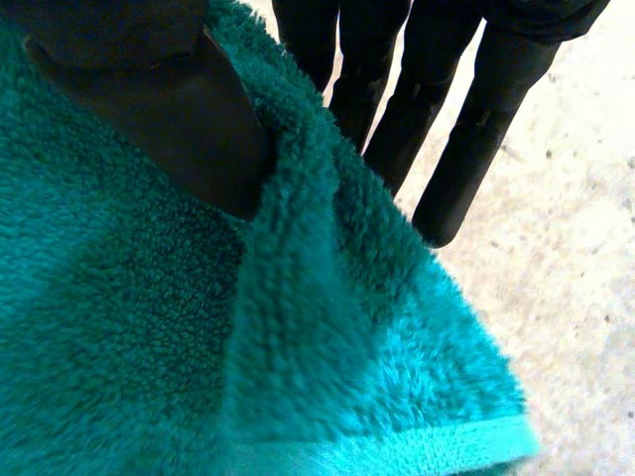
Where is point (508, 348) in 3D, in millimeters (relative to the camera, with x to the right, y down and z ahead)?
(286, 168, 572)

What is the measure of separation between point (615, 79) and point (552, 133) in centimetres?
10.9

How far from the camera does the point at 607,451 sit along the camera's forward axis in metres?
0.540

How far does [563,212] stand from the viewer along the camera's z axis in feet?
1.840

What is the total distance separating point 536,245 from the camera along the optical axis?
1.863ft

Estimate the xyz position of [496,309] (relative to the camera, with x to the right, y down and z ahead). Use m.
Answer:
(0.271, 0.112, 0.578)

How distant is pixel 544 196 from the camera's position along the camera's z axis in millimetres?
567

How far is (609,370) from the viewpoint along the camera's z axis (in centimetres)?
54.2

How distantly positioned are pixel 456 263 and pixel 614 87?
332mm

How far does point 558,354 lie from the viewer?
557 millimetres

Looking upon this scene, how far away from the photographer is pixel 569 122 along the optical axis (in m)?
0.563

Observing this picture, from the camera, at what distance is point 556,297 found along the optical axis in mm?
560

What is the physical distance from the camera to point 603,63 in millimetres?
554

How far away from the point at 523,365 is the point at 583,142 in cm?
33.5

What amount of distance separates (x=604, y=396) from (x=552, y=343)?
95 millimetres

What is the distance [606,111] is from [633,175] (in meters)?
0.097

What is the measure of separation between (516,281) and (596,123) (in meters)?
0.252

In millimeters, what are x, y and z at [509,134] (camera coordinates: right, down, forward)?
(292, -150, 580)
